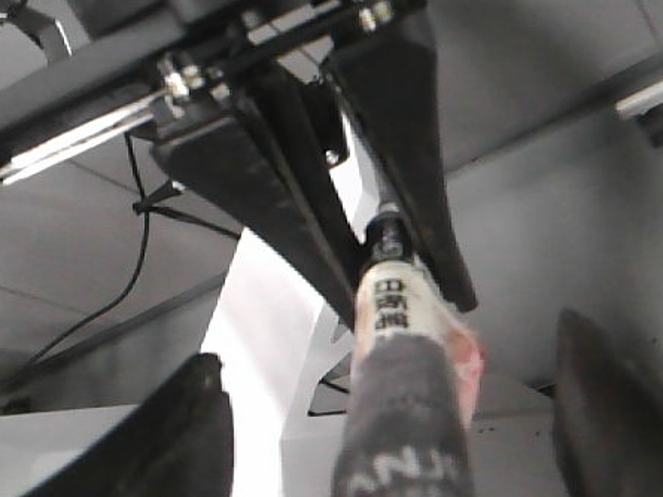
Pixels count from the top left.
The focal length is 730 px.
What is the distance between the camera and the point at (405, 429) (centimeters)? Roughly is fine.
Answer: 10 centimetres
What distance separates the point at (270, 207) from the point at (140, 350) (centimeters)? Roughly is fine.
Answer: 164 centimetres
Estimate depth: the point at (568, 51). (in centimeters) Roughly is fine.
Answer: 102 centimetres
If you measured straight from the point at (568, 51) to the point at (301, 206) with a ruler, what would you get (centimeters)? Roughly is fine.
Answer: 96 centimetres
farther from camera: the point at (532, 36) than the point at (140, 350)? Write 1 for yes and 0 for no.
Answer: 0
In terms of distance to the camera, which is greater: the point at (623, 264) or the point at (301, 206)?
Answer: The point at (623, 264)
